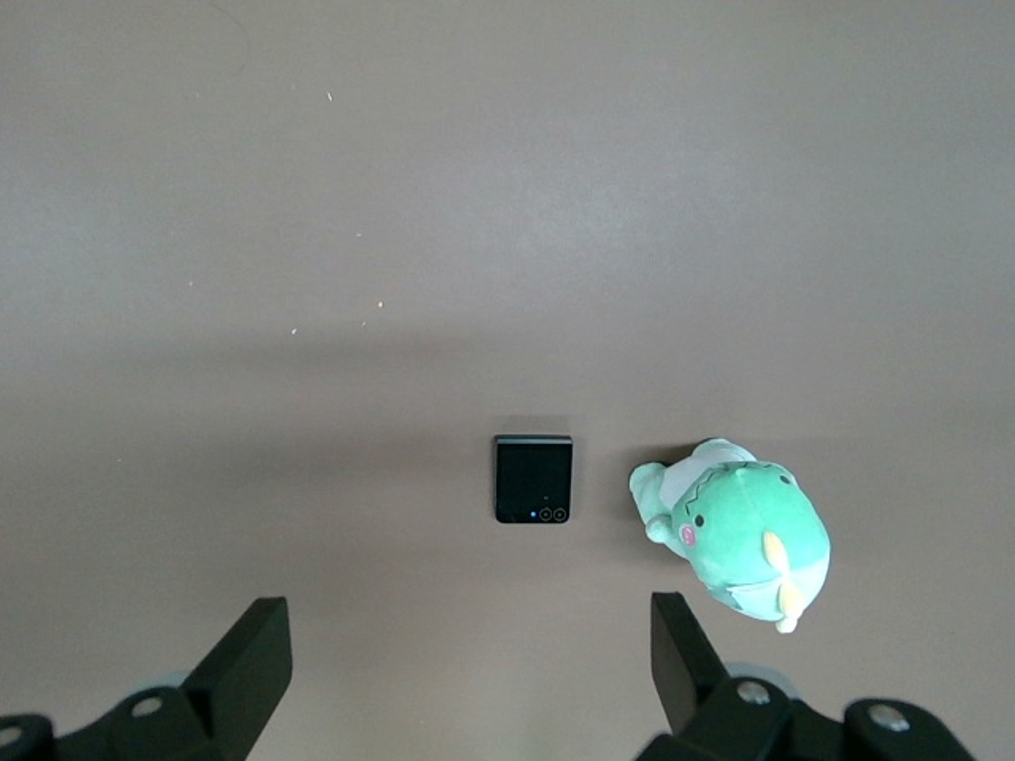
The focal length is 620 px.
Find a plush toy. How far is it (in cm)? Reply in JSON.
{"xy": [735, 514], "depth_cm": 41.8}
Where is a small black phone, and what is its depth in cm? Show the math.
Pixel: (530, 463)
Opposite edges: (533, 435), (533, 522)
Apparent size = 522 - 435 = 87 px
Physical size ≈ 8.4 cm
Distance = focal length * physical size / apparent size = 620 * 8.4 / 87 = 59.9 cm
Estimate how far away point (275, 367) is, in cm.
55.9
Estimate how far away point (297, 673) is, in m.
0.62
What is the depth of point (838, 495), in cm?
59.7
